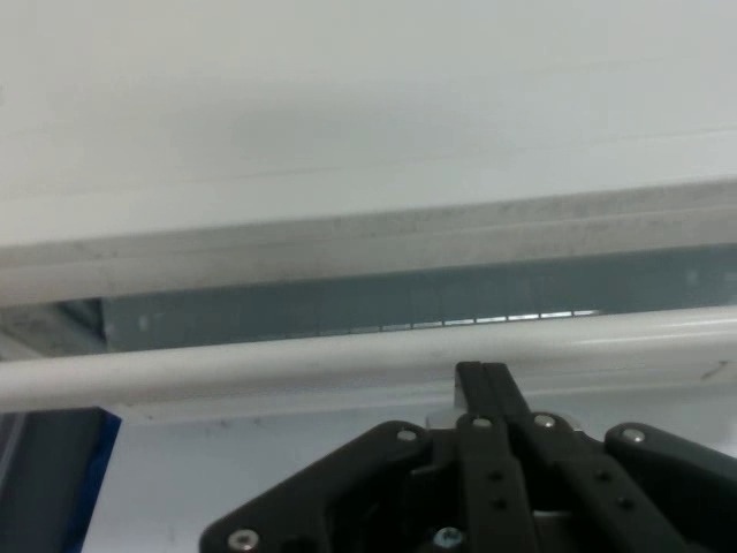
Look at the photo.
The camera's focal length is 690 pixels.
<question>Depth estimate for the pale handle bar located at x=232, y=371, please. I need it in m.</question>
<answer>0.250 m or so.</answer>
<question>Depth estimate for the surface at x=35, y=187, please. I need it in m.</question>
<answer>0.269 m or so.</answer>
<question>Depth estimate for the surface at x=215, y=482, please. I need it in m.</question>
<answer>0.487 m or so.</answer>
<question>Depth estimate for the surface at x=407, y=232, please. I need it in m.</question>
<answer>0.261 m or so.</answer>
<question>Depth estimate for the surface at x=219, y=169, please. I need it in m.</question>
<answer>0.265 m or so.</answer>
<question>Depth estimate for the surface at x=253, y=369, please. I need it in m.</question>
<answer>0.249 m or so.</answer>
